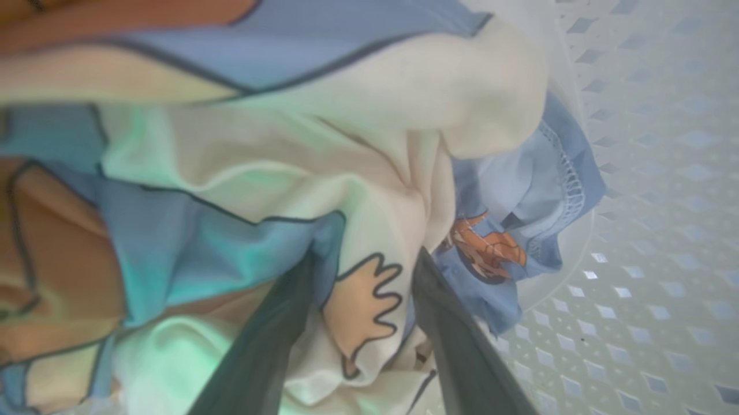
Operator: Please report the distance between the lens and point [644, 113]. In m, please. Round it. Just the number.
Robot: 0.10
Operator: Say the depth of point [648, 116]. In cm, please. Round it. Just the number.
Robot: 10
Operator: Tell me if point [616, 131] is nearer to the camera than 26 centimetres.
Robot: yes
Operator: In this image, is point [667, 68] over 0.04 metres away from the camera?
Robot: yes
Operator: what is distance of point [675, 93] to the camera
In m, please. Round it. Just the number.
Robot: 0.09
